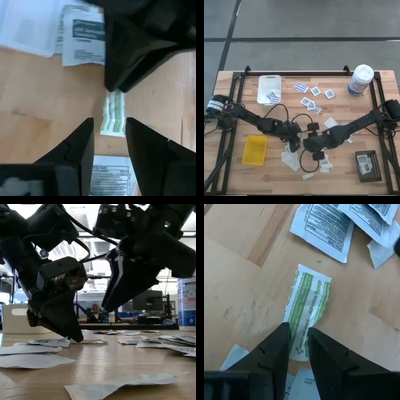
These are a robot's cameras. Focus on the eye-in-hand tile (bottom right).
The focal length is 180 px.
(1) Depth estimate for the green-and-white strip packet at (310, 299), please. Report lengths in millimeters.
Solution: About 112 mm
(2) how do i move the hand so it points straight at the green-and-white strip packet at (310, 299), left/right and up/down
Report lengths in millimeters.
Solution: Right: 9 mm, up: 20 mm
